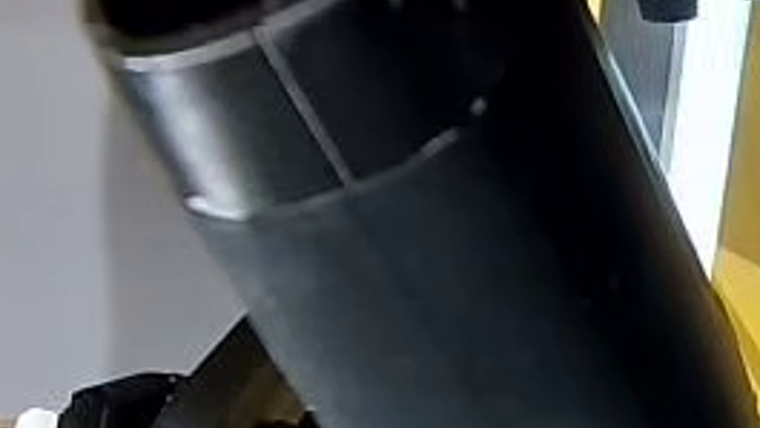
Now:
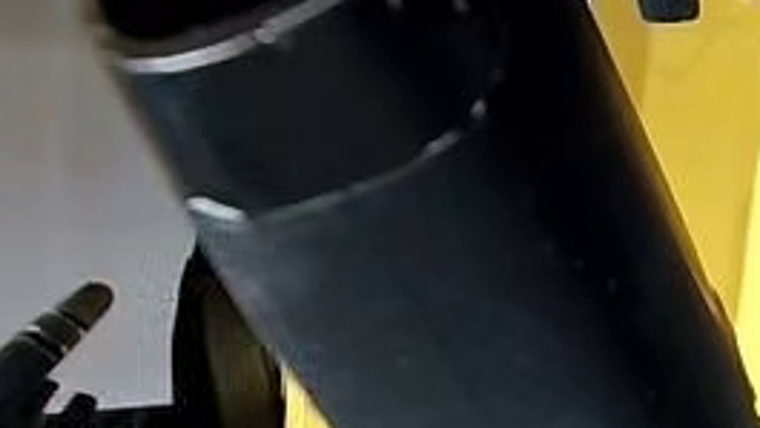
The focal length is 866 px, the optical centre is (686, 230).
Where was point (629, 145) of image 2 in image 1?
on the gripper
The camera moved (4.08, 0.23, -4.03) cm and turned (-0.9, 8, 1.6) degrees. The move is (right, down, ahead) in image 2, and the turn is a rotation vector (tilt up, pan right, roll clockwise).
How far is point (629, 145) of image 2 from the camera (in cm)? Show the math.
In image 1: it moves with the camera, so can't triangulate
Depth by eye ≈ 7.0 cm
